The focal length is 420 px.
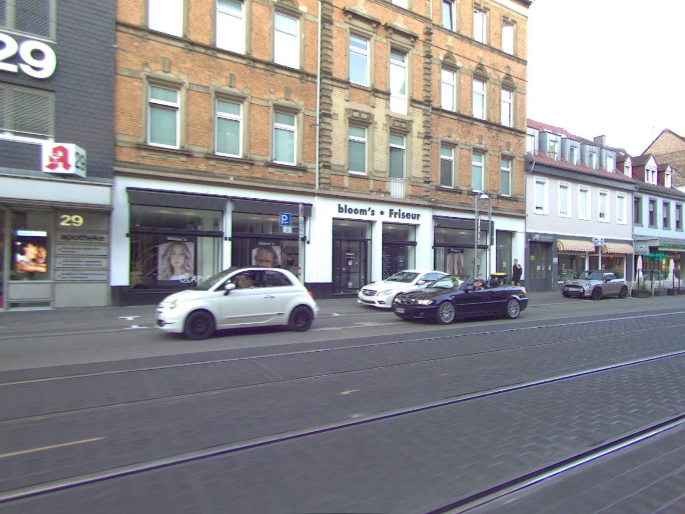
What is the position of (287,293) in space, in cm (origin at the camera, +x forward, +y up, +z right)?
(967, -80, -125)

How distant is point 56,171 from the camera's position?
12.1 metres

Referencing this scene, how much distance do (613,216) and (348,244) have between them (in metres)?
19.7

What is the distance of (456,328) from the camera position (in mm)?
9355

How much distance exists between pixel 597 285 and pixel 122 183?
2173cm

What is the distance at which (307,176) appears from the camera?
57.4ft

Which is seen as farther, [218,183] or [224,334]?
[218,183]

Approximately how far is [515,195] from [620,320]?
14.7 m

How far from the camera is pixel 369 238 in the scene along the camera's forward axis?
19.3 meters

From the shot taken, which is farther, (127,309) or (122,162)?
(122,162)

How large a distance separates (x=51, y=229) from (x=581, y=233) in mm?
28887

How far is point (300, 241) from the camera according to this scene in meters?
17.8

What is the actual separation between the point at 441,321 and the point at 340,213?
8.34 meters

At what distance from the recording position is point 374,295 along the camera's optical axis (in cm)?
1452

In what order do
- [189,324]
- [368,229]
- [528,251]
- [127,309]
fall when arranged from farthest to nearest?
[528,251] > [368,229] > [127,309] > [189,324]

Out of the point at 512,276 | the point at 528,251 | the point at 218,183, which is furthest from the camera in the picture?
the point at 528,251

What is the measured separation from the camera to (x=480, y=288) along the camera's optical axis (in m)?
11.8

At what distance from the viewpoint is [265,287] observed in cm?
943

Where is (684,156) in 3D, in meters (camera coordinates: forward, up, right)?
(43.03, 9.90, 34.91)

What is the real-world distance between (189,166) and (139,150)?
1667mm

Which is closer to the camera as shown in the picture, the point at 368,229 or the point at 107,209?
the point at 107,209

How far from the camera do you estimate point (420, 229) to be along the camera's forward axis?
20376 mm

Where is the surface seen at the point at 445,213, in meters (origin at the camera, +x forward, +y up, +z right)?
(21.45, 2.12, 5.25)
